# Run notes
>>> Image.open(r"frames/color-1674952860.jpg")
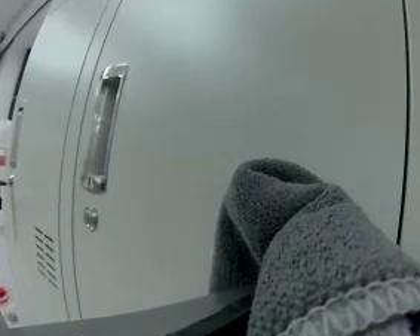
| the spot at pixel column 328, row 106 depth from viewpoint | 9.7 centimeters |
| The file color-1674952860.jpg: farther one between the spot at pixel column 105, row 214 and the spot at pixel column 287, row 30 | the spot at pixel column 105, row 214 |
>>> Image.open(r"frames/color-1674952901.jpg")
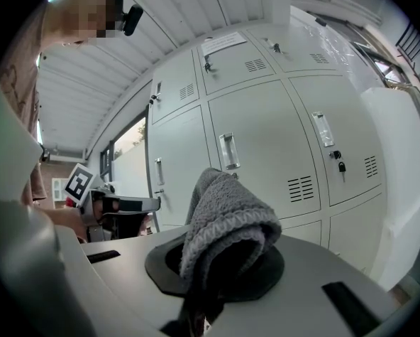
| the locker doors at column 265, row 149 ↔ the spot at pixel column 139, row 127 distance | 227.7 centimeters |
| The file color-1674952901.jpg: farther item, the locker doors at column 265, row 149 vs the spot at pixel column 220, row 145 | the spot at pixel column 220, row 145 |
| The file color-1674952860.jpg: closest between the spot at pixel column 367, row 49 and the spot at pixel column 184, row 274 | the spot at pixel column 367, row 49 |
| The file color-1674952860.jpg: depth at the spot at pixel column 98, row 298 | 19.0 centimeters |
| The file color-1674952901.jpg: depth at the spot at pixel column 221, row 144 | 32.0 centimeters |
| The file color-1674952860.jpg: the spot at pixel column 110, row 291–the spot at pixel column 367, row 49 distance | 24.9 centimeters |
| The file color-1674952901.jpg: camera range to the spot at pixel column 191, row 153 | 36.0 centimeters |
